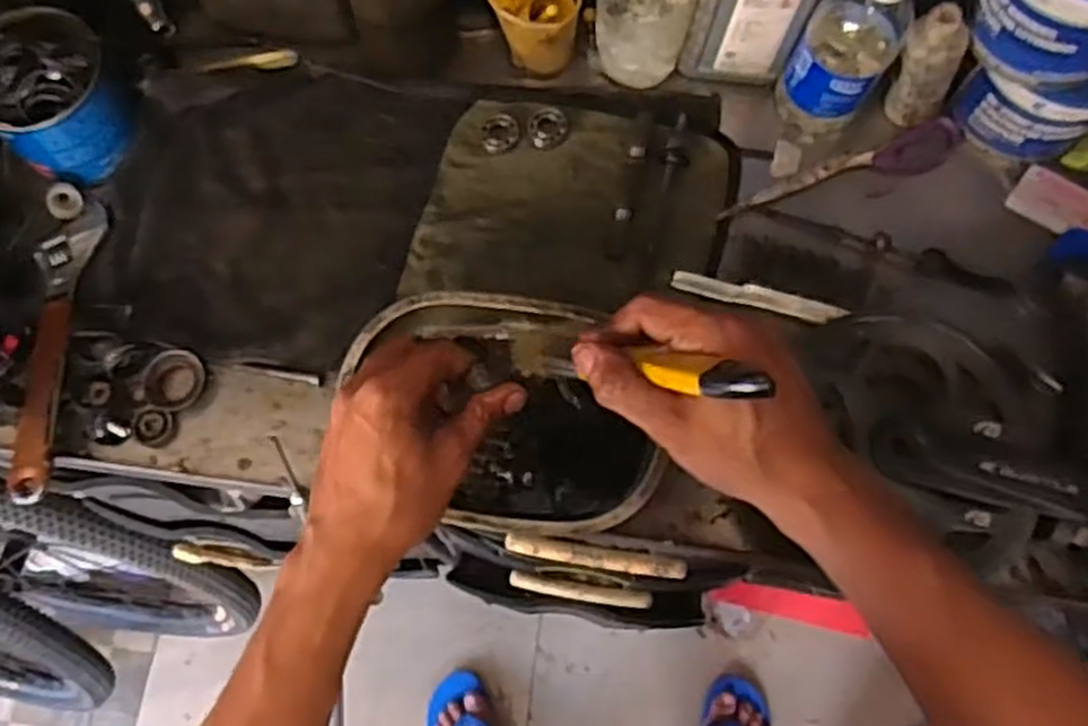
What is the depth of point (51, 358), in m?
0.618
